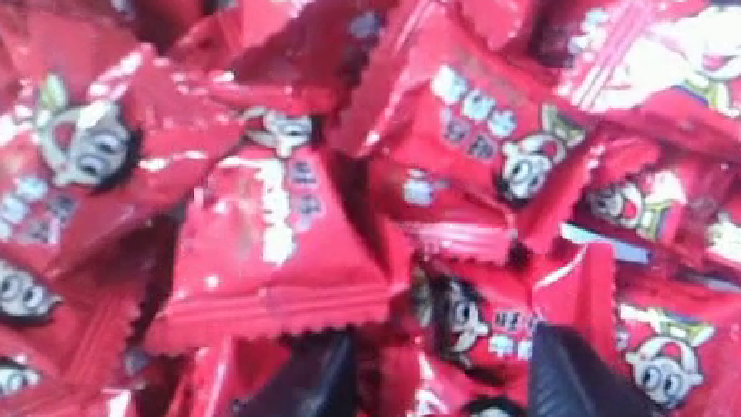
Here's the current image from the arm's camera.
Q: Are my fingertips within 2.9 inches of the red candies at pixel column 485, row 135? (Y/N)
A: Y.
